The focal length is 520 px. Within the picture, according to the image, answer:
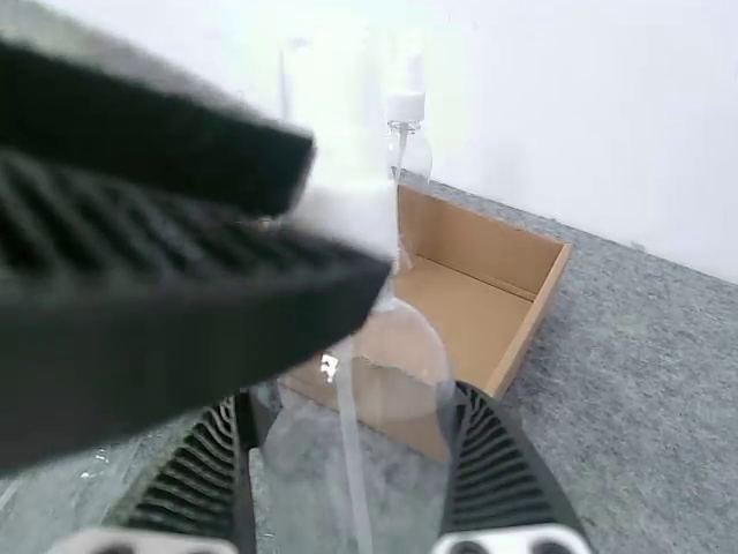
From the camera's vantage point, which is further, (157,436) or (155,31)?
(155,31)

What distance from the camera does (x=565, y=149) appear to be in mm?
455

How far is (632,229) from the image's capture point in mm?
461

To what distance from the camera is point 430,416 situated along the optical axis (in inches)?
4.05

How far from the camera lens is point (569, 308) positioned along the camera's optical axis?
0.373m

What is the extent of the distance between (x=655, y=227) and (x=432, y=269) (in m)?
0.212

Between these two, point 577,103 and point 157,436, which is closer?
point 157,436

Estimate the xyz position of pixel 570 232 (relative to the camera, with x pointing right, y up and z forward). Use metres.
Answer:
(0.172, 0.041, 0.470)

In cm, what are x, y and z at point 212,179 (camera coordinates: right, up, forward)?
(-2.3, 1.4, 7.2)

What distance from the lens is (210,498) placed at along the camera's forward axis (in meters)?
0.087

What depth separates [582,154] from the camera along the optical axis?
17.74 inches

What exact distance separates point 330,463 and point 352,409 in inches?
0.45

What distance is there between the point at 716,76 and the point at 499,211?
192 millimetres

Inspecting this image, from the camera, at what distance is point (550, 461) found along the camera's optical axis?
0.266 metres

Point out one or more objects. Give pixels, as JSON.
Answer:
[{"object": "clear bottle", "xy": [386, 359]}]

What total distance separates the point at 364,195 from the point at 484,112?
42.2 cm

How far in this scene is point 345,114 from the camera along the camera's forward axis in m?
0.082

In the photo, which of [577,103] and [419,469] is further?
[577,103]
